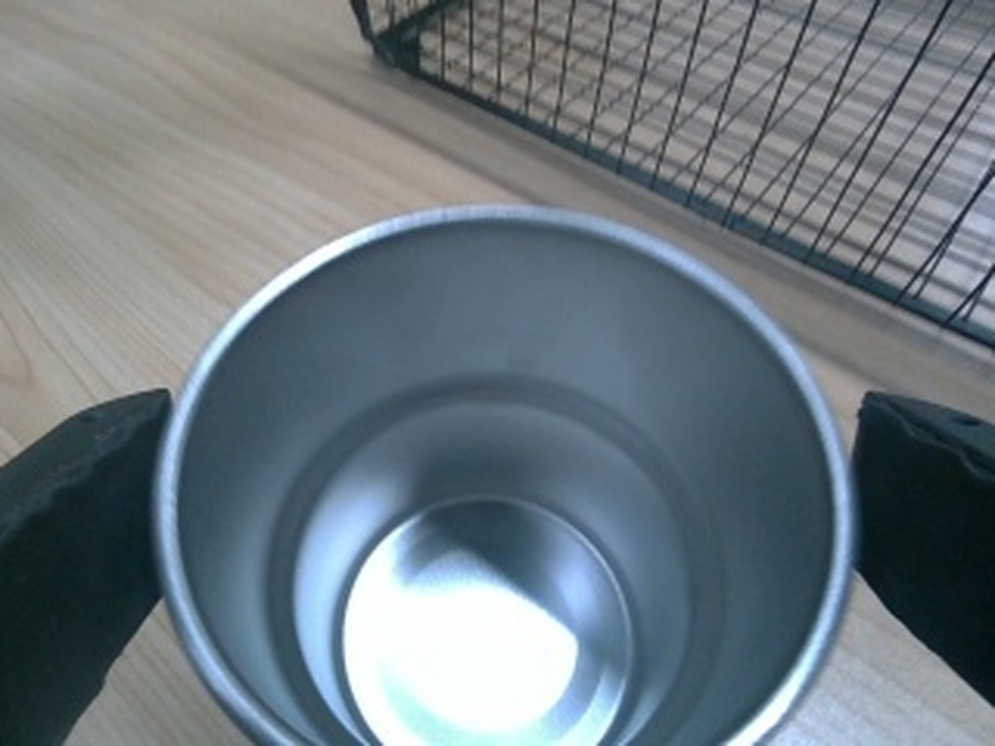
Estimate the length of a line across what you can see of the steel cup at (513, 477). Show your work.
Physical size ≈ 7.6 cm
Edges: (157, 477), (847, 477)
Apparent size = 847 − 157 = 690 px
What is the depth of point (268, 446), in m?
0.089
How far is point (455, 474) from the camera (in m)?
0.112
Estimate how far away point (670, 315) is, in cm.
8.8
